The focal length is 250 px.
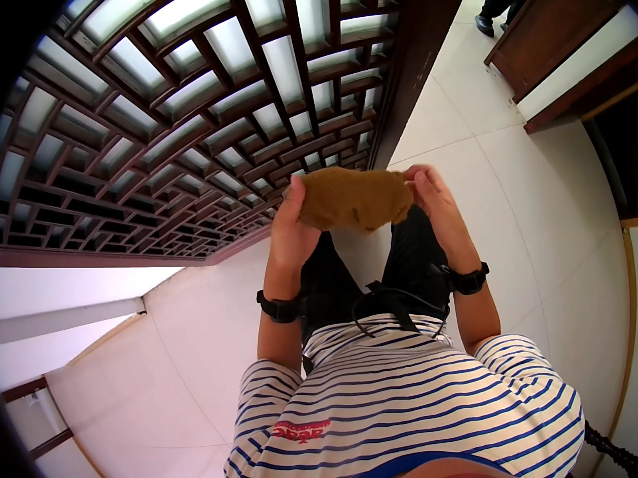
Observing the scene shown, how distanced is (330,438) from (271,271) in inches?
8.13

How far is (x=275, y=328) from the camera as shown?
13.07 inches

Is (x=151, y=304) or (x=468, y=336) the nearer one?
(x=468, y=336)

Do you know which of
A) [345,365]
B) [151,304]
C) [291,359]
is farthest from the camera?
[151,304]

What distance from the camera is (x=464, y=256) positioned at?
28.0 centimetres

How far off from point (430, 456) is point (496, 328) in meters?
0.274

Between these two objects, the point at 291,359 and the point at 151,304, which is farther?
the point at 151,304

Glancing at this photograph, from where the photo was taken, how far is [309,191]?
26.8 cm

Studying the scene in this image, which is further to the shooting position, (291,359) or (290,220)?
(291,359)

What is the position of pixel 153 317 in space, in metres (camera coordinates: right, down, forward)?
(-0.764, 0.332, 0.891)

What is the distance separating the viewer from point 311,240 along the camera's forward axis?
320mm

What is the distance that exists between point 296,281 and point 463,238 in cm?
22.9

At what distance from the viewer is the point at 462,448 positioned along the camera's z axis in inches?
4.51

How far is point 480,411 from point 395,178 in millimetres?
267

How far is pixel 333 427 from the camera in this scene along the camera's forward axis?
0.616ft

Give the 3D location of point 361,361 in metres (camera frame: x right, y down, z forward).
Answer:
(0.058, 0.173, 0.312)

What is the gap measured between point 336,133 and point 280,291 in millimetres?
262

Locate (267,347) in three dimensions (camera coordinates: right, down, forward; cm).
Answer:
(-8.0, 16.0, 33.7)

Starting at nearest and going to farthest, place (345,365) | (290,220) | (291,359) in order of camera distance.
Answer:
(290,220)
(345,365)
(291,359)

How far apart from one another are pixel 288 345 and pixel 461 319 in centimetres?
28.0

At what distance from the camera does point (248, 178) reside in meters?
0.405

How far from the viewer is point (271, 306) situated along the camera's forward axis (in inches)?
12.70

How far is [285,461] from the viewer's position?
0.501 ft
